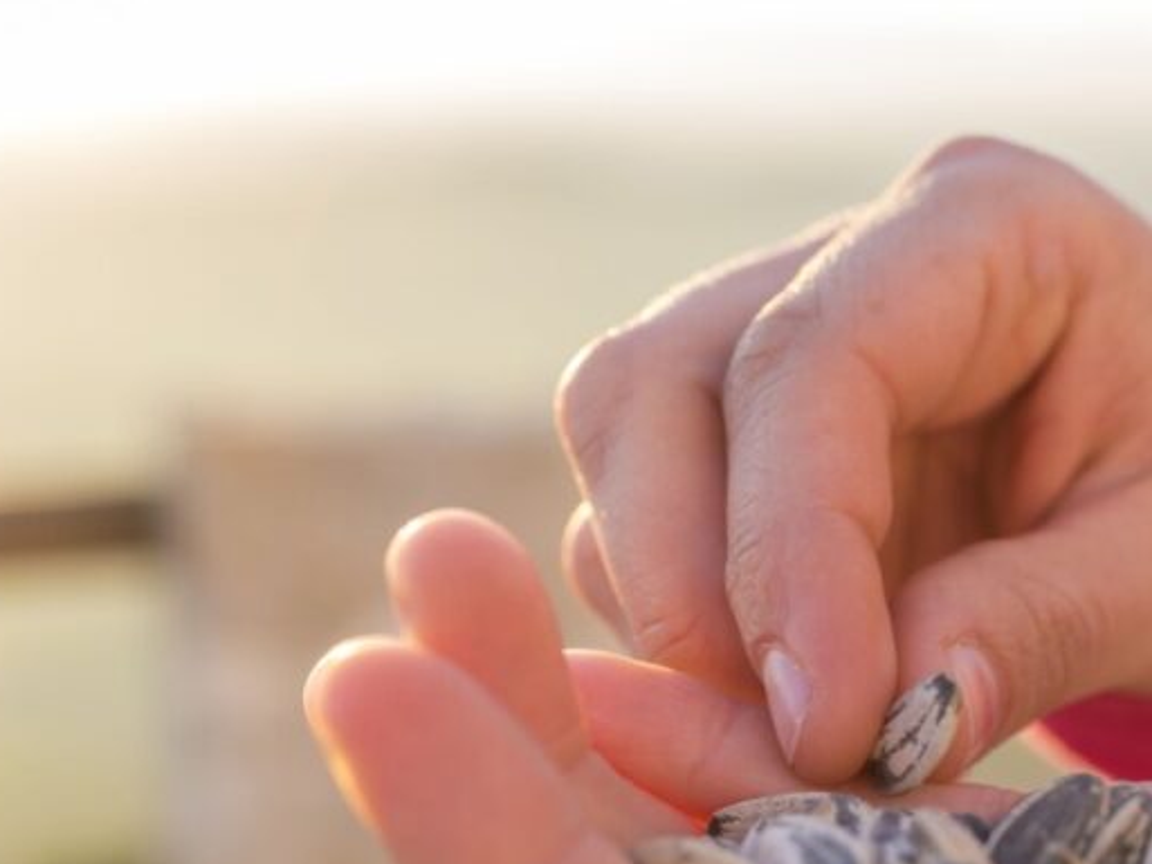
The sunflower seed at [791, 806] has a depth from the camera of 30.8 cm.
